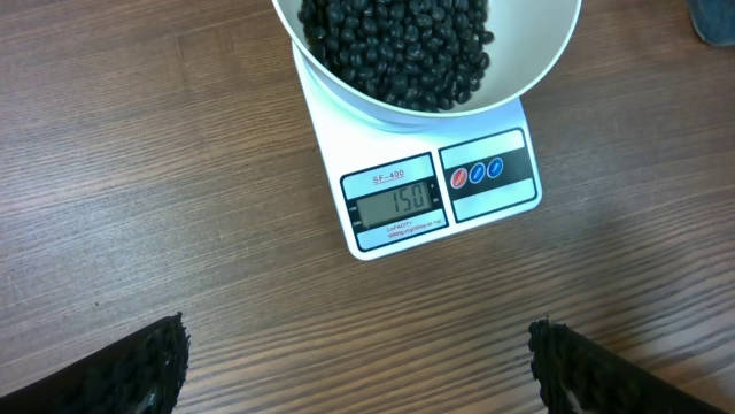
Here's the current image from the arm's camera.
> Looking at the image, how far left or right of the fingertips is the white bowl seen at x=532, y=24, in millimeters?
99 mm to the right
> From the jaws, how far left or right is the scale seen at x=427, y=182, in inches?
1.7 in to the right
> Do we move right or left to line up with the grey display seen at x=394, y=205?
right
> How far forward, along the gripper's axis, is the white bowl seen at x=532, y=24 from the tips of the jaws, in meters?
0.179 m
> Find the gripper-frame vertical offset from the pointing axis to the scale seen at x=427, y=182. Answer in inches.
1.1 in down
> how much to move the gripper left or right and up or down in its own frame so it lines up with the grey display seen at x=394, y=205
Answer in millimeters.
18 mm to the right / 42 mm down
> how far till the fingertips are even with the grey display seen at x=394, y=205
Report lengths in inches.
6.5 in
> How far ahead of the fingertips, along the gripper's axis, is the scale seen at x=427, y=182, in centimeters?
17.5 cm
